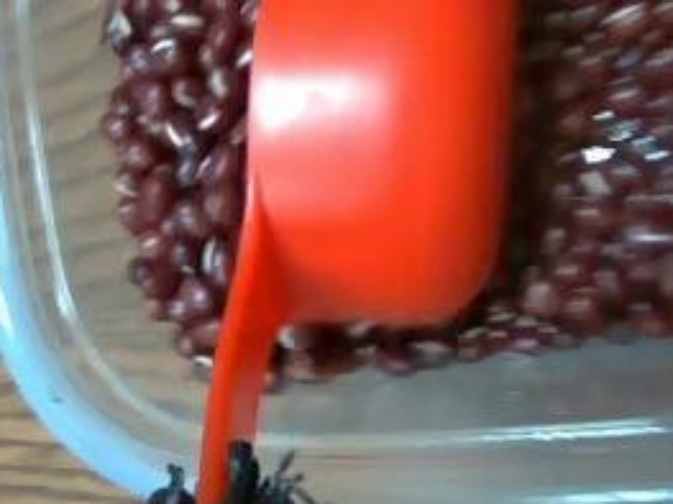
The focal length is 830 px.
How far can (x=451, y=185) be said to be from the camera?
0.338ft

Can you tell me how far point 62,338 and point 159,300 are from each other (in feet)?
0.07

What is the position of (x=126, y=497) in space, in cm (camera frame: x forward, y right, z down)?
(20.3, -5.2, 6.1)

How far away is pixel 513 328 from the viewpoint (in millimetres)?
141

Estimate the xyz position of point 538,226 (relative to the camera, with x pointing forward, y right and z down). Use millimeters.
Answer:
(139, 32, -4)

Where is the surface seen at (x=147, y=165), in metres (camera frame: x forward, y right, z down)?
(0.138, -0.032, -0.015)

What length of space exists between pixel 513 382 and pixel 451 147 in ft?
0.26

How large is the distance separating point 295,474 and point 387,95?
0.11 meters

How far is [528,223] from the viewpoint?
13.9 centimetres

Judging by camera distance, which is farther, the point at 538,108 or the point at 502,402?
the point at 502,402

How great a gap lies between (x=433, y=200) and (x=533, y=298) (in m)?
0.04

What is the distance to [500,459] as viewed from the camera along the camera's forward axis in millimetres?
170

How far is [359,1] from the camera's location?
0.330 feet

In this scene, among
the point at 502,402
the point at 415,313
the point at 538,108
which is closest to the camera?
the point at 415,313

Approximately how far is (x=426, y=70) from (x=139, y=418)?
6.5cm

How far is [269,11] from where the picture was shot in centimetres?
10.1

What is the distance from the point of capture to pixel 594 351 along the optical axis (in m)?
0.16

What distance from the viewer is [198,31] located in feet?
0.44

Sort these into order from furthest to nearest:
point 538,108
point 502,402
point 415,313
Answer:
1. point 502,402
2. point 538,108
3. point 415,313

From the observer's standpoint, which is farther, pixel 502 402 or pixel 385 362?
pixel 502 402

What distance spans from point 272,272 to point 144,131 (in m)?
0.05

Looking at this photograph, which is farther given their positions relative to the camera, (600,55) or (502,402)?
(502,402)

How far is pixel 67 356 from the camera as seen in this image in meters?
0.12
